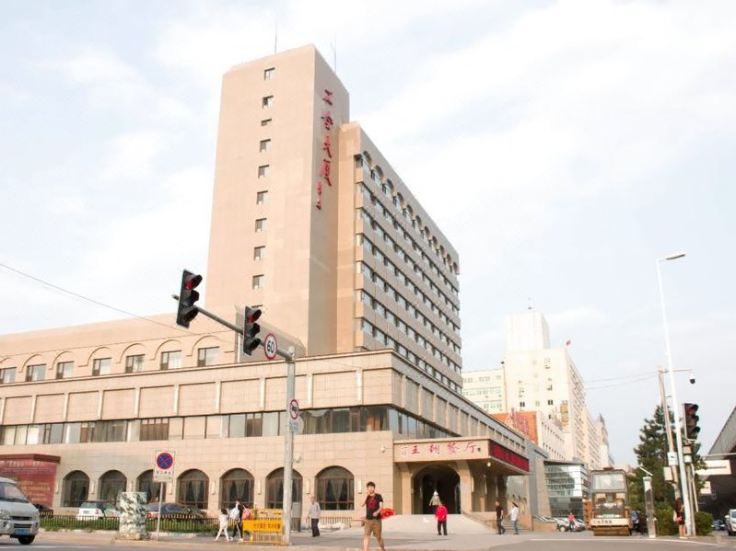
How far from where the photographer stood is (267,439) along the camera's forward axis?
156ft

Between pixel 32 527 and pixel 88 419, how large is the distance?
130 feet

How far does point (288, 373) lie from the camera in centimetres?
2430

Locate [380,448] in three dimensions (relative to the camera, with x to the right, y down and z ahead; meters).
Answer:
(0.83, 11.11, 44.31)

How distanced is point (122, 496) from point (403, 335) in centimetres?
4900

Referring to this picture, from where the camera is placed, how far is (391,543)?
25157 mm

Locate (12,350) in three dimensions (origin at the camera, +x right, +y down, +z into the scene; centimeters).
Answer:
(-3220, 684, 6251)

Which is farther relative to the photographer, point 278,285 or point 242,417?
point 278,285

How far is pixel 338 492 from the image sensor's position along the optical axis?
44.8 m

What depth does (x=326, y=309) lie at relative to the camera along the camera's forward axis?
61.1 metres

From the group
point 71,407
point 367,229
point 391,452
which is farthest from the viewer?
point 367,229

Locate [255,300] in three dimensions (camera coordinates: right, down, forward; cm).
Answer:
(-964, 213, 5921)

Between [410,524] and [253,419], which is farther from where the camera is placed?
[253,419]

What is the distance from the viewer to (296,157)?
206ft

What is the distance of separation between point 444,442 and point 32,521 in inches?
1183

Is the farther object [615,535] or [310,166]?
[310,166]

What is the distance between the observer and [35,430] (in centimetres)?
5761

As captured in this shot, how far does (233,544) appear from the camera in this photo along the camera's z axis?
2408 cm

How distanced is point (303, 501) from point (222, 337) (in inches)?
570

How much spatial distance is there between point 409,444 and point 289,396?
22.3 meters

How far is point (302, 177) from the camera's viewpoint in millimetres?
61715

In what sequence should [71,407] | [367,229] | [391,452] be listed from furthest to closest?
[367,229]
[71,407]
[391,452]

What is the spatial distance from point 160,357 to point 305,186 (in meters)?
19.2
